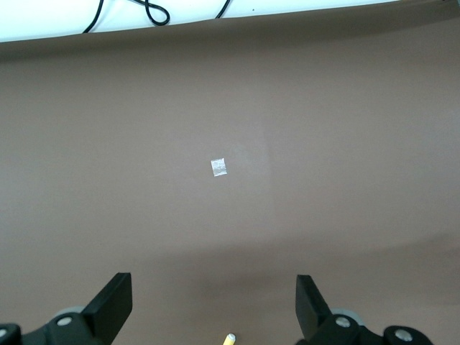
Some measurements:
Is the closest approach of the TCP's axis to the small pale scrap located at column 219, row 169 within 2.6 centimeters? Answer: no
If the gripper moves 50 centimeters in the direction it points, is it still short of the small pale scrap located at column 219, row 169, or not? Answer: no
